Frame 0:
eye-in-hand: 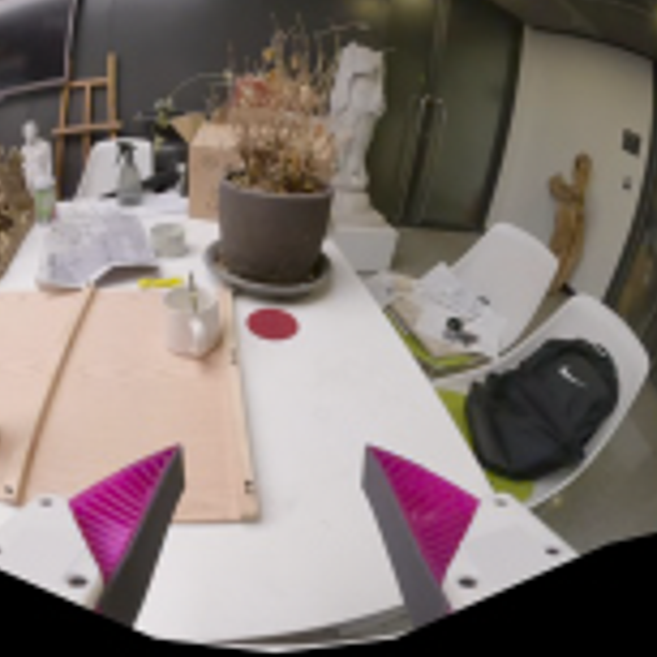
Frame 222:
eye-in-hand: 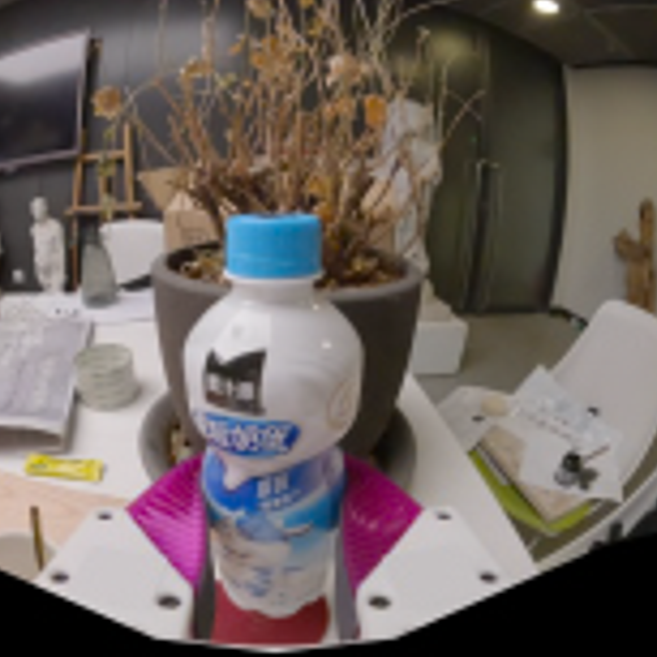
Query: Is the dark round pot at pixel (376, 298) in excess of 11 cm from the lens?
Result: yes
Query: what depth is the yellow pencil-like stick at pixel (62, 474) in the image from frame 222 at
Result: The distance from the camera to the yellow pencil-like stick at pixel (62, 474) in the image from frame 222 comes out to 27.7 cm.
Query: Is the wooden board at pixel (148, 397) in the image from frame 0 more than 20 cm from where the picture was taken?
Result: yes
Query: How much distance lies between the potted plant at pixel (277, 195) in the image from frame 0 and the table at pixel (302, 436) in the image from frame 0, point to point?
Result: Between the potted plant at pixel (277, 195) in the image from frame 0 and the table at pixel (302, 436) in the image from frame 0, the distance is 39.6 cm.
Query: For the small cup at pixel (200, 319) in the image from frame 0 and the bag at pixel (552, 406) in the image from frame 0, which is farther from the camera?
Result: Of the two, the small cup at pixel (200, 319) in the image from frame 0 and the bag at pixel (552, 406) in the image from frame 0, the farther is the bag.
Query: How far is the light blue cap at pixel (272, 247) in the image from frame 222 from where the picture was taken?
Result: The distance from the camera to the light blue cap at pixel (272, 247) in the image from frame 222 comes out to 8.8 cm.
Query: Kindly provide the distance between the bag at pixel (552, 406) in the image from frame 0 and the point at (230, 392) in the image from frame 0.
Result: The actual distance between the bag at pixel (552, 406) in the image from frame 0 and the point at (230, 392) in the image from frame 0 is close to 75.9 cm.
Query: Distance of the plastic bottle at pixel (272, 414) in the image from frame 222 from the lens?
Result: The plastic bottle at pixel (272, 414) in the image from frame 222 sits 8.9 cm from the camera.
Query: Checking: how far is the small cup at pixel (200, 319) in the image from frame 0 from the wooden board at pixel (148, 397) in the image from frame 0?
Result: The segment joining the small cup at pixel (200, 319) in the image from frame 0 and the wooden board at pixel (148, 397) in the image from frame 0 has a length of 13.0 cm.
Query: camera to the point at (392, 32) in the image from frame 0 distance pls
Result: The depth of the point at (392, 32) in the image from frame 0 is 230.6 cm.
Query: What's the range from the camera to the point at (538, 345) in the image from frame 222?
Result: The distance from the camera to the point at (538, 345) in the image from frame 222 is 259.8 cm.
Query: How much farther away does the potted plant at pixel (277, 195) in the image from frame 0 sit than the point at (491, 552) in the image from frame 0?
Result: The potted plant at pixel (277, 195) in the image from frame 0 is more remote from the camera than the point at (491, 552) in the image from frame 0 by 53.4 cm.
